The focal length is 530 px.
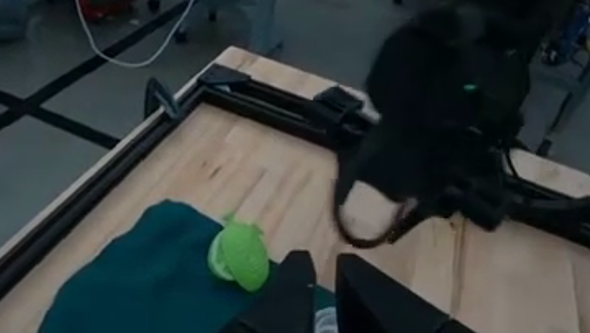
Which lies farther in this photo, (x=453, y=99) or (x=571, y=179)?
(x=571, y=179)

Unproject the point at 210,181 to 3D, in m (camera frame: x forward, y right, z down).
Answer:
(0.633, -0.101, 0.018)

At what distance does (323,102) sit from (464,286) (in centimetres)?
27.7

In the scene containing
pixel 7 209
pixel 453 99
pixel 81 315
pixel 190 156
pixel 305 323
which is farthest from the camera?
pixel 7 209

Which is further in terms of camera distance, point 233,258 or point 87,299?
point 233,258

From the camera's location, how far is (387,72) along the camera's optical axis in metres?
0.336

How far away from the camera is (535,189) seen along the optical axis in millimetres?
727

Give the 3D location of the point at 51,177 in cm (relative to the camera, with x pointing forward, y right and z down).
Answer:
(176.4, -82.4, 3.9)

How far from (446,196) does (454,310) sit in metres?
0.201

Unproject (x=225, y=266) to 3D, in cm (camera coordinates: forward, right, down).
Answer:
(50.1, -6.7, 9.6)

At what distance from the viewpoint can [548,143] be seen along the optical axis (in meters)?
2.618

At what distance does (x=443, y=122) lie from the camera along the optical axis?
0.332 metres

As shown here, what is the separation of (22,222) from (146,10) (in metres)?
1.686

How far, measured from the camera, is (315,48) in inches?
119.68

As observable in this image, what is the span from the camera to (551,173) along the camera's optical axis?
799mm

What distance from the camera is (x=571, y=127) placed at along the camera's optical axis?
2.876 meters

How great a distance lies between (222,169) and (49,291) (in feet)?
0.834

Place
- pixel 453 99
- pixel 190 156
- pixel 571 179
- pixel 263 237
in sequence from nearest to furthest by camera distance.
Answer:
pixel 453 99 → pixel 263 237 → pixel 190 156 → pixel 571 179

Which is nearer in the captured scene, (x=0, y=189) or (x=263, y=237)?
(x=263, y=237)

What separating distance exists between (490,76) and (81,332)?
0.369 m

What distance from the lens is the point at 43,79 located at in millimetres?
2215

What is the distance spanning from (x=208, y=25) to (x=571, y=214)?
8.353 feet

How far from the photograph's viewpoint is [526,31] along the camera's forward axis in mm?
346
